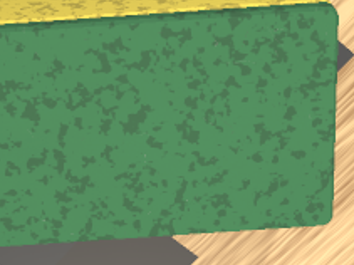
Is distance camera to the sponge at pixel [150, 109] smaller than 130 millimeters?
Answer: No
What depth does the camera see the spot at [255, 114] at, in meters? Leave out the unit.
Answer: 0.26
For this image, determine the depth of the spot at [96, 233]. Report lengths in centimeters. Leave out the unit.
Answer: 27
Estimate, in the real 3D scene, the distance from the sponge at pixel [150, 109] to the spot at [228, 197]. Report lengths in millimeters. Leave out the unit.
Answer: 38
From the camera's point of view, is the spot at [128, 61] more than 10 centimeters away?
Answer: Yes
